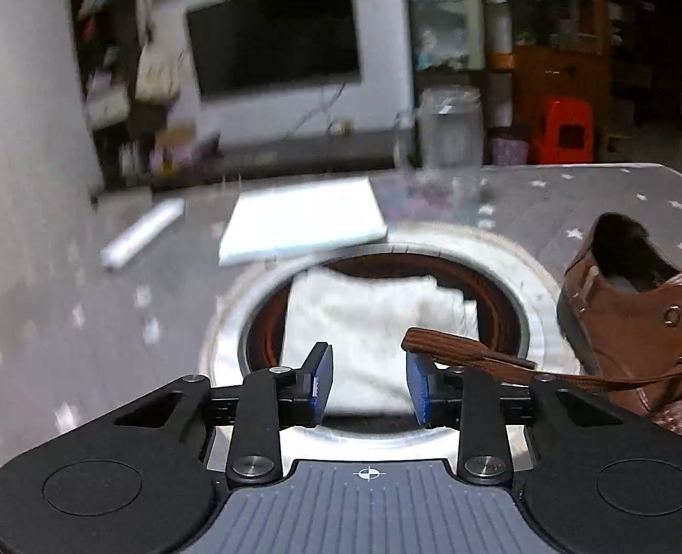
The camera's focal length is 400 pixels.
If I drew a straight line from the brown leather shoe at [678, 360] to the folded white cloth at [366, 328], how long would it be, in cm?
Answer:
22.3 cm
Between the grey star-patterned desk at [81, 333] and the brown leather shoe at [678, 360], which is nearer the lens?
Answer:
The brown leather shoe
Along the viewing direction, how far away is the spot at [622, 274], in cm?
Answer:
25.5 cm
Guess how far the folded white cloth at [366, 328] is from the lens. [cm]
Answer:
30.5 cm
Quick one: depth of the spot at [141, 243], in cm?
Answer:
48.3 cm
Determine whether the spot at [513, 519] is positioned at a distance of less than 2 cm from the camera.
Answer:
No
